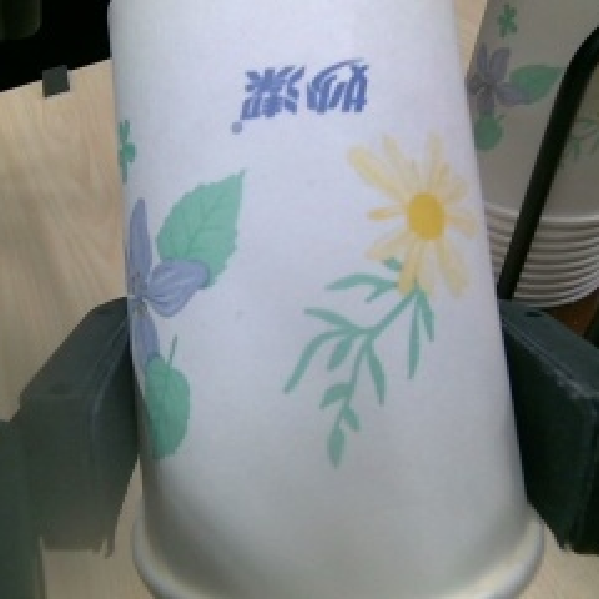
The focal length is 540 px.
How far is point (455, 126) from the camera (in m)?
0.063
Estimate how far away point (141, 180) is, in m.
0.066
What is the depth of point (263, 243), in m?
0.056
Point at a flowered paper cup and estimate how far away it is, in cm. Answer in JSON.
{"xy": [328, 448], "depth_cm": 5.4}
